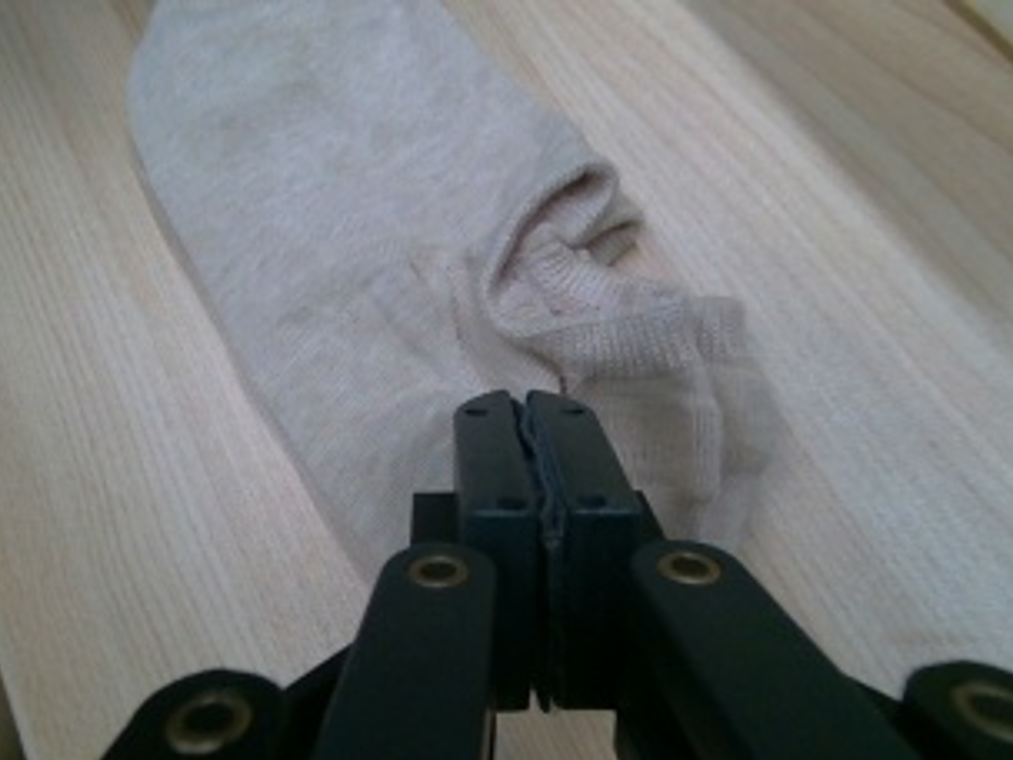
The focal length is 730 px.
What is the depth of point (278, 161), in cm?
17.0
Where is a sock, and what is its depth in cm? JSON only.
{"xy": [368, 251], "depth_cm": 15.9}
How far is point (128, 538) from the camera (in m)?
0.149
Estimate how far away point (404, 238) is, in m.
0.158
